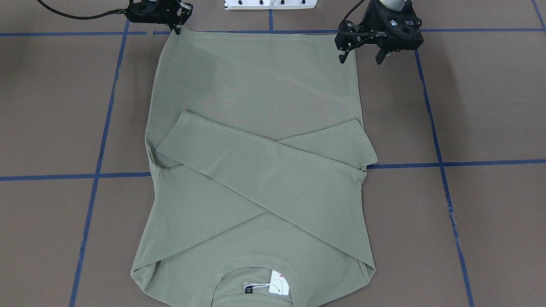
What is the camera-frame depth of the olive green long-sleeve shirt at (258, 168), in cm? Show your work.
True span ≈ 51.0 cm
Opposite edges: (147, 168), (370, 168)
Apparent span = 370 - 147 = 223 px
Focal length ≈ 360 px
Depth = focal length · true span / apparent span = 360 · 51.0 / 223 = 82.3 cm
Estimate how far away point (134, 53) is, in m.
0.95
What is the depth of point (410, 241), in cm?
78.2
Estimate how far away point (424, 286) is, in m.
0.74
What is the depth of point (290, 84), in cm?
92.6
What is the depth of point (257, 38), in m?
0.98
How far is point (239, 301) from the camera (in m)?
0.72
